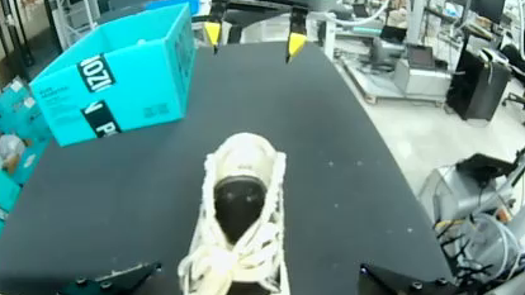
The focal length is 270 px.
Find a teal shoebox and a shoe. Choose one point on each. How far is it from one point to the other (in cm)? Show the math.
Teal shoebox: at (121, 80), depth ≈ 38.6 cm
Shoe: at (233, 281), depth ≈ 19.6 cm
Offset in the image plane ≈ 32.3 cm
Depth offset = 38.6 - 19.6 = 19.0 cm
Straight-line distance = sqrt(offset in the image plane^2 + depth offset^2) = sqrt(32.3^2 + 19.0^2) = 37.5 cm
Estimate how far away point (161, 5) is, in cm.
126.1
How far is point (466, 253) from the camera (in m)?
0.814
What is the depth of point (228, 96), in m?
0.516
